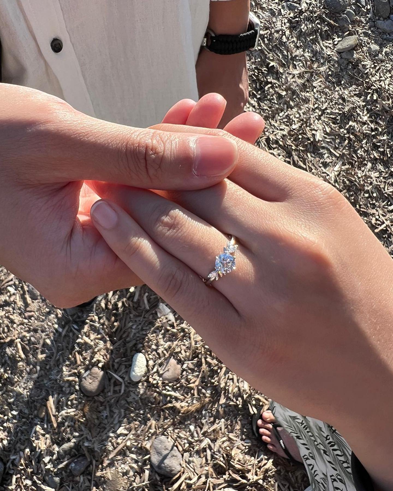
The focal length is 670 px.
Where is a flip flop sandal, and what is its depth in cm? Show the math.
Position in the image: (274, 431)
Opposite edges: (254, 414), (297, 463)
Apparent size = sqrt((297 - 254)^2 + (463 - 414)^2) = 65 px
Actual size: about 13.5 cm
Distance from the camera = focal length * actual size / apparent size = 670 * 13.5 / 65 = 139.2 cm
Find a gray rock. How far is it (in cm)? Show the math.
Position in the image: (165, 457)
Opposite edges: (157, 438), (173, 476)
Apparent size = sqrt((173 - 157)^2 + (476 - 438)^2) = 41 px
Actual size: about 8.3 cm
Distance from the camera = focal length * actual size / apparent size = 670 * 8.3 / 41 = 135.6 cm
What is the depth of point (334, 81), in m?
1.735
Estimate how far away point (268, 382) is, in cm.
98.3
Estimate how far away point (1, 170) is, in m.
1.021
